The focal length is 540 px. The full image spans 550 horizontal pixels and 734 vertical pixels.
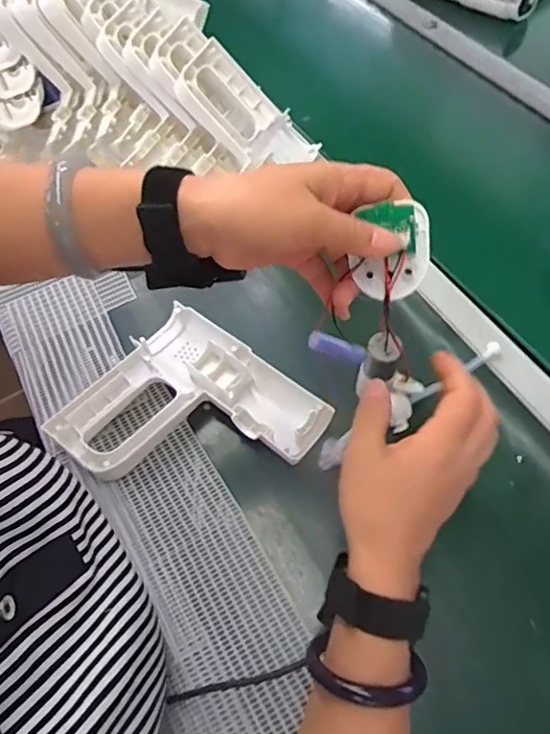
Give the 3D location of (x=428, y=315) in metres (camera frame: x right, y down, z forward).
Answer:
(0.155, -0.052, 0.549)

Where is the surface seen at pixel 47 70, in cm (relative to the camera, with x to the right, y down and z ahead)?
(-30.7, -40.0, 73.2)

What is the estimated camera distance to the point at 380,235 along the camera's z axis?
1.033ft

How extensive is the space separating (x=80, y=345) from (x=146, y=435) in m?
0.16

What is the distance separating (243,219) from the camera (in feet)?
0.96

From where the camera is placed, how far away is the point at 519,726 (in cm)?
39.4

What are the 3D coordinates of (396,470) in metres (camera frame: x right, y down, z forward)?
(0.072, 0.062, 0.322)

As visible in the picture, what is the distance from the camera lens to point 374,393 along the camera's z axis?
1.157 feet

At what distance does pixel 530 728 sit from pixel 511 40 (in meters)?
0.98

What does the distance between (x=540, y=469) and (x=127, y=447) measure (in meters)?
0.37

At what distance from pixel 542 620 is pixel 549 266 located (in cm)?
48.8

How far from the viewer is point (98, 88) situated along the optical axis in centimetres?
74.5

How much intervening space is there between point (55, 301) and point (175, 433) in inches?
9.42

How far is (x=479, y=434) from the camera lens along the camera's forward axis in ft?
1.11

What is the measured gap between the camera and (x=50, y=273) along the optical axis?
1.162 feet

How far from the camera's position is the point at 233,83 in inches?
26.34

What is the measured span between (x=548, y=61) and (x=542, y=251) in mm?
466

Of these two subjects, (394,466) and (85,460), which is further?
(85,460)

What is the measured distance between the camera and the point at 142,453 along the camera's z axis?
509 millimetres

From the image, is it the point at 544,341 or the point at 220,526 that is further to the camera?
the point at 544,341

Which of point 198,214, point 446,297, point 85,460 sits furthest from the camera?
point 446,297

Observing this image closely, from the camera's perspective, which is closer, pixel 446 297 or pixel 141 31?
pixel 446 297

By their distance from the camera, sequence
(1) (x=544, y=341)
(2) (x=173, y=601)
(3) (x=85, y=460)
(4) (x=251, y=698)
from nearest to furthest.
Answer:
(4) (x=251, y=698), (2) (x=173, y=601), (3) (x=85, y=460), (1) (x=544, y=341)
